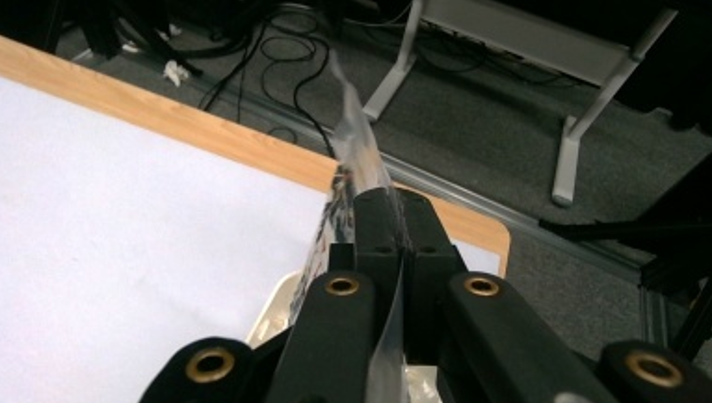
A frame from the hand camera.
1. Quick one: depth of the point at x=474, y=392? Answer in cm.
~6.6 cm
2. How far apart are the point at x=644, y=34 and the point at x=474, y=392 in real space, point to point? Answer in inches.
~61.8 in
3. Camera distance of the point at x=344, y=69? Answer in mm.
~1653 mm
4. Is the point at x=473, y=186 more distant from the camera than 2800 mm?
no
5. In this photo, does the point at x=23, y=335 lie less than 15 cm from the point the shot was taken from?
no
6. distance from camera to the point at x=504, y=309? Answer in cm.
~6.6 cm
